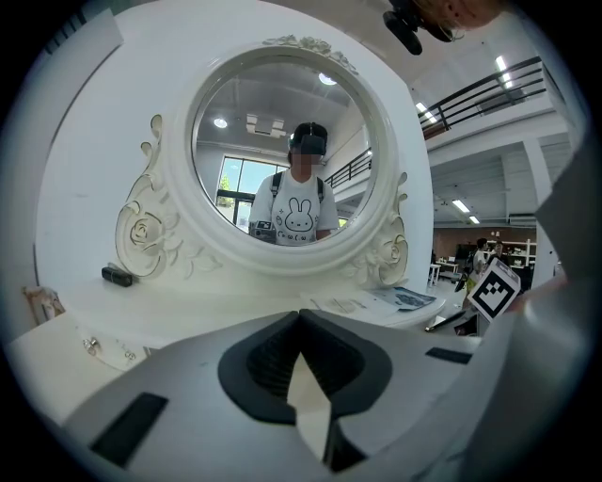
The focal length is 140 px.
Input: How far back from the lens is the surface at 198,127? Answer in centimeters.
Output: 20.3
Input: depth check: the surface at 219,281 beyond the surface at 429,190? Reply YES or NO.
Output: NO
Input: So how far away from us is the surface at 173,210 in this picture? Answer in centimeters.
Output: 18.5
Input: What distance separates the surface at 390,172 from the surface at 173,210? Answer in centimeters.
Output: 46.2
